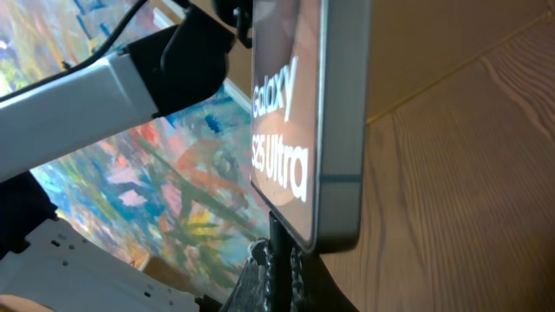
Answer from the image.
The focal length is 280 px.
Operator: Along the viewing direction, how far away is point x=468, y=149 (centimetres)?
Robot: About 42.4cm from the camera.
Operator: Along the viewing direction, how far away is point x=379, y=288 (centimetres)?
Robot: About 37.6cm from the camera.
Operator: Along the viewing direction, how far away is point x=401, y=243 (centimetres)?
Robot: About 39.8cm from the camera.
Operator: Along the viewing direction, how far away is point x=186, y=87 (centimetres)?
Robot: About 20.8cm from the camera.
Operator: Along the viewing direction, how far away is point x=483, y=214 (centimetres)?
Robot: About 33.9cm from the camera.
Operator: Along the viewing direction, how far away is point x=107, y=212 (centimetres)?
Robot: About 135.4cm from the camera.
